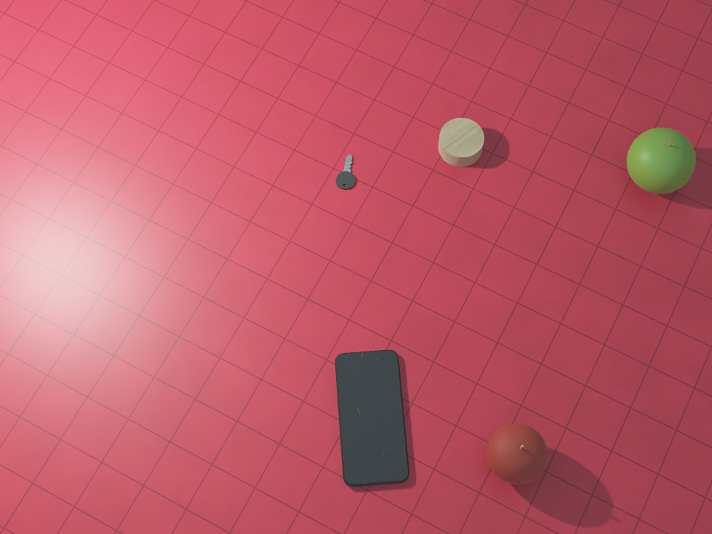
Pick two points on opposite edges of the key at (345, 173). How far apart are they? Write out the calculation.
Actual size ≈ 3.8 cm
Edge pixels: (345, 159), (345, 189)
Size in pixels = 189 - 159 = 30 px
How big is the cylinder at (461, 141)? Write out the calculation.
Actual size ≈ 5.8 cm
Edge pixels: (461, 118), (461, 166)
Size in pixels = 166 - 118 = 48 px
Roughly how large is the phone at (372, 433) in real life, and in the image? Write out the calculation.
Actual size ≈ 14.5 cm
Edge pixels: (366, 351), (376, 484)
Size in pixels = sqrt((376 - 366)^2 + (484 - 351)^2) = 133 px
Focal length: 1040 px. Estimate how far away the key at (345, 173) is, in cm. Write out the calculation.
Distance = focal length * actual size / size in pixels = 1040 * 3.8 / 30 = 131.7 cm
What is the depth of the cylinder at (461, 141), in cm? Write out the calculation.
Distance = focal length * actual size / size in pixels = 1040 * 5.8 / 48 = 125.7 cm
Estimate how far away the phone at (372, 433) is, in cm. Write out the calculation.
Distance = focal length * actual size / size in pixels = 1040 * 14.5 / 133 = 113.4 cm
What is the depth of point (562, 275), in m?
1.19
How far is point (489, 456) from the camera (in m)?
1.08
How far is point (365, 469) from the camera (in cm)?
110.3
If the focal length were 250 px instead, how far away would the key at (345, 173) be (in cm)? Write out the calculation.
Distance = focal length * actual size / size in pixels = 250 * 3.8 / 30 = 31.7 cm
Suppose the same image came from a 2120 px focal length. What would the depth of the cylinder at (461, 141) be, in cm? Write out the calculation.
Distance = focal length * actual size / size in pixels = 2120 * 5.8 / 48 = 256.2 cm
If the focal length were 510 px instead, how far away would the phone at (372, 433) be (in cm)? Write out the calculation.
Distance = focal length * actual size / size in pixels = 510 * 14.5 / 133 = 55.6 cm
